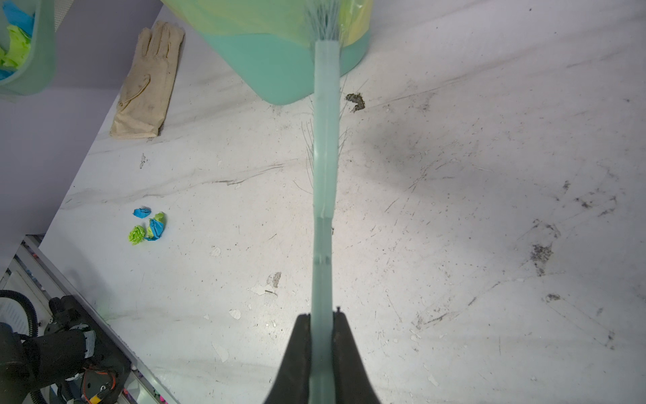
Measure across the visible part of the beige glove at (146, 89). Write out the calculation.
Actual span ≈ 24.1 cm
Edges: (133, 138), (165, 22)
Apparent span = √((165 - 133)² + (138 - 22)²) = 120 px
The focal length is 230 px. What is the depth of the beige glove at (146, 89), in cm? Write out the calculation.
Depth = focal length · actual span / apparent span = 230 · 24.1 / 120 = 46.2 cm
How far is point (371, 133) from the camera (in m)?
0.294
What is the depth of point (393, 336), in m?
0.236
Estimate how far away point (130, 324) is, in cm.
34.4
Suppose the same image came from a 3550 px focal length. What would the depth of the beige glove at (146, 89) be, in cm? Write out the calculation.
Depth = focal length · actual span / apparent span = 3550 · 24.1 / 120 = 713.0 cm
